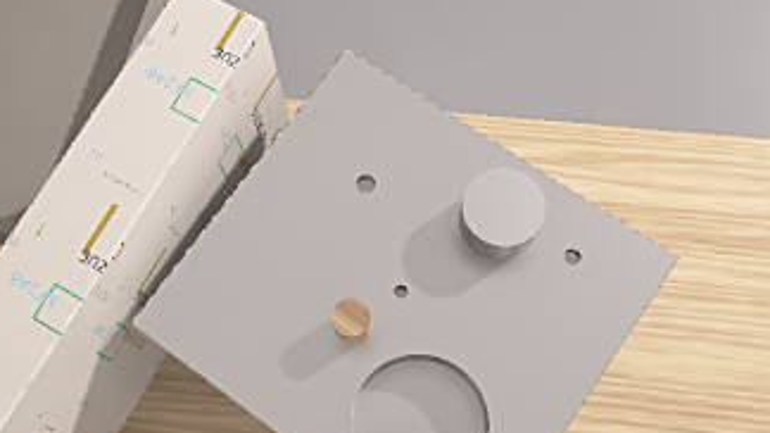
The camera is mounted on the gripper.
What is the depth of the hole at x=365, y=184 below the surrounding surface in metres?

0.004 meters

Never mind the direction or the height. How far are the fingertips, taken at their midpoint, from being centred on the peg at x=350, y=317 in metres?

0.052 meters

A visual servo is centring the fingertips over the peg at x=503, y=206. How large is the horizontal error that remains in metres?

0.092 meters

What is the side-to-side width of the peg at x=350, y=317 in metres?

0.011 meters

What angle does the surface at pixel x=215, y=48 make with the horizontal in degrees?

0 deg

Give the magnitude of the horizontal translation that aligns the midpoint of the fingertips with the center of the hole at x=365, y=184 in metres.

0.095 meters

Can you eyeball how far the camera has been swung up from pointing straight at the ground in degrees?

17 deg

